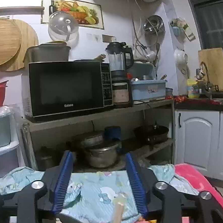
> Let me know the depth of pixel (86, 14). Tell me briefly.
Measured from the camera, pixel (86, 14) is 3.9 feet away.
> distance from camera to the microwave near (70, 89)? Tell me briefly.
In camera coordinates, the microwave near (70, 89) has a depth of 2.5 feet.
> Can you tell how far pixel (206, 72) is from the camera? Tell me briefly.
Seen from the camera, pixel (206, 72) lies at a depth of 4.4 feet.
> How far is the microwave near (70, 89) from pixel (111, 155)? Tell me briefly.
The distance from the microwave near (70, 89) to pixel (111, 155) is 1.5 feet.
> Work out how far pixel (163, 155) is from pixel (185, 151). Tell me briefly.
distance from pixel (163, 155) to pixel (185, 151) is roughly 0.7 feet
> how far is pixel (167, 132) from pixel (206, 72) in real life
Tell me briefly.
As the crow flies, pixel (206, 72) to pixel (167, 132) is 2.5 feet.
